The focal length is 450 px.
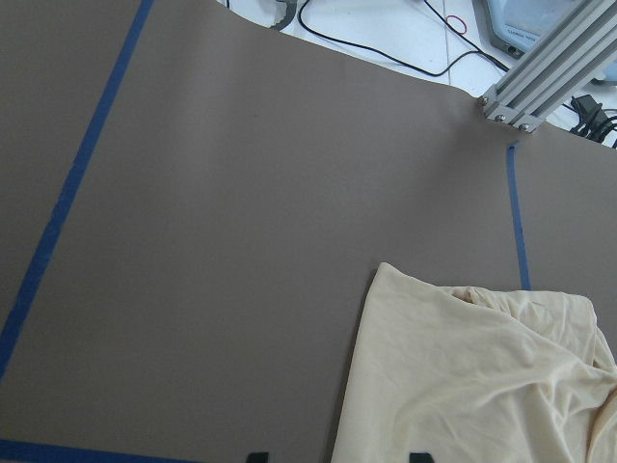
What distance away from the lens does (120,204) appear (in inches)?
13.02

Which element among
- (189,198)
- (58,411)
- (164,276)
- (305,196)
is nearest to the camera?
(58,411)

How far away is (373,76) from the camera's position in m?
0.479

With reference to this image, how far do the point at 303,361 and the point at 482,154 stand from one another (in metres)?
0.302

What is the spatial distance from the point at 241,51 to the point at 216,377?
30.3 centimetres

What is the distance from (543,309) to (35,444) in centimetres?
41.0

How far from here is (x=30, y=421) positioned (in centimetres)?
25.8

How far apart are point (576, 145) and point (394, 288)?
0.341 metres

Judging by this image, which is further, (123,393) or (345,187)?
(345,187)

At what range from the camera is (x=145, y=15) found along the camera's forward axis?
414 mm

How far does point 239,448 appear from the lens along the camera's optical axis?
0.941ft

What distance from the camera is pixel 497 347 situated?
1.245 feet

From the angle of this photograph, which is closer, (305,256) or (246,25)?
(305,256)

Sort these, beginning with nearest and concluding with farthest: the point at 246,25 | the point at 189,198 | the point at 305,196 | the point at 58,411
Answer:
the point at 58,411, the point at 189,198, the point at 305,196, the point at 246,25

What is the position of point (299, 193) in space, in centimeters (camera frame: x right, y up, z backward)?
(-0.8, 3.5, -38.5)

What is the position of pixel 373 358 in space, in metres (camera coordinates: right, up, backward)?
(0.049, -0.094, -0.340)

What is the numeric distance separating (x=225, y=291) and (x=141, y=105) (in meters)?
0.174

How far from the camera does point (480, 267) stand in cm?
41.4

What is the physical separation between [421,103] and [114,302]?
36.3 centimetres

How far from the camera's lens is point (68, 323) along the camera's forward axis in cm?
28.6

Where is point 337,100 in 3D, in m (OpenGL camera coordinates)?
(0.029, 0.133, -0.447)

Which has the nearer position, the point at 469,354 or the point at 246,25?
the point at 469,354

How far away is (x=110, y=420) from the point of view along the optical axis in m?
0.271
